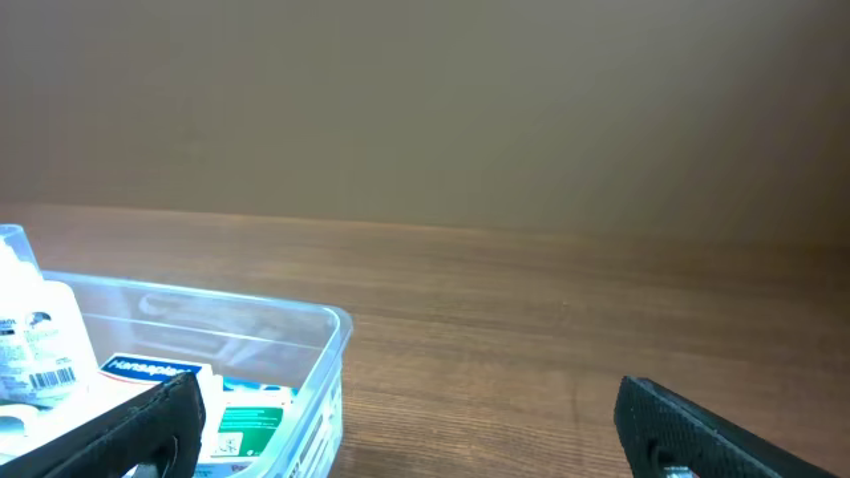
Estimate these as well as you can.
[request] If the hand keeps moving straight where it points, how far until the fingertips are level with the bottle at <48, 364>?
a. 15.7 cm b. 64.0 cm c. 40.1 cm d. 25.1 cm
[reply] a
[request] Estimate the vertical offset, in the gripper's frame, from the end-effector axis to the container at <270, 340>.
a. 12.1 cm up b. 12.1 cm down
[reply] b
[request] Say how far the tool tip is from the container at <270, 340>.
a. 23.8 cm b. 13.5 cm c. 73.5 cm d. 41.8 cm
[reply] a
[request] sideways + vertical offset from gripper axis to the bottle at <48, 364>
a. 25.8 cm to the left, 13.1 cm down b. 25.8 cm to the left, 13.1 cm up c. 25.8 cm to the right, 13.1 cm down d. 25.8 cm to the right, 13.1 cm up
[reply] a
